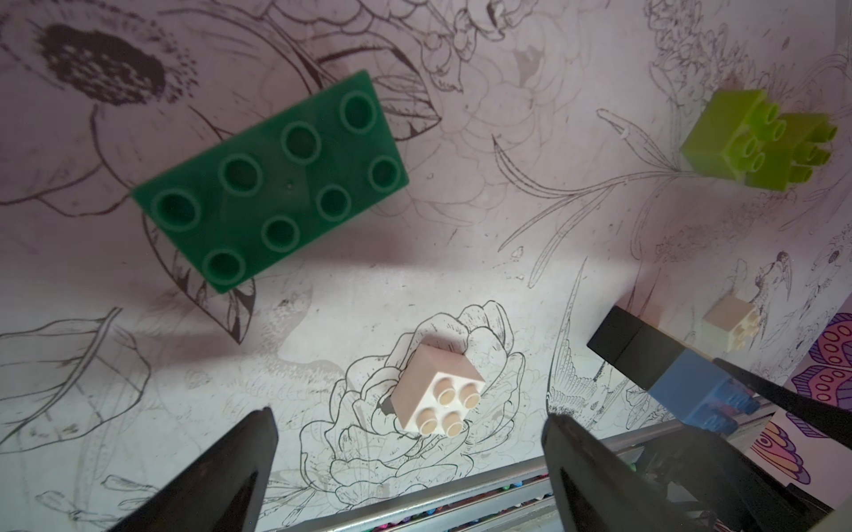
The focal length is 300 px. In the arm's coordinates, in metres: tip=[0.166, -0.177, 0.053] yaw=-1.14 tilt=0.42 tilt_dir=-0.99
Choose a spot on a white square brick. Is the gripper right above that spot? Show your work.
White square brick: pixel (435, 392)
Going straight down, the gripper lands at: (372, 343)
Offset right in the image ≈ 0.021 m
Offset up in the image ≈ -0.017 m
Image right, in the arm's axes = (cos(yaw), sin(yaw)) = (cos(-1.14), sin(-1.14)) = (0.418, -0.909)
Image up, in the arm's axes = (-sin(yaw), cos(yaw)) = (0.909, 0.418)
Move = offset right · image right + offset up · image up = 0.021 · (0.418, -0.909) + (-0.017) · (0.909, 0.418) = (-0.007, -0.026) m
Goal = tip + move = (0.166, -0.177) + (-0.007, -0.026) = (0.159, -0.203) m
Distance to move = √((-0.007)² + (-0.026)²) = 0.027 m
Lined up (within 0.02 m)? 0.027 ≥ 0.02, so no
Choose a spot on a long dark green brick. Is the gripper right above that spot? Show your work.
Long dark green brick: pixel (271, 182)
Going straight down, the gripper lands at: (372, 343)
Offset right in the image ≈ -0.029 m
Offset up in the image ≈ 0.072 m
Image right, in the arm's axes = (cos(yaw), sin(yaw)) = (cos(-1.14), sin(-1.14)) = (0.418, -0.909)
Image up, in the arm's axes = (-sin(yaw), cos(yaw)) = (0.909, 0.418)
Move = offset right · image right + offset up · image up = -0.029 · (0.418, -0.909) + 0.072 · (0.909, 0.418) = (0.053, 0.056) m
Goal = tip + move = (0.166, -0.177) + (0.053, 0.056) = (0.219, -0.121) m
Distance to move = √(0.053² + 0.056²) = 0.077 m
Lined up (within 0.02 m)? 0.077 ≥ 0.02, so no
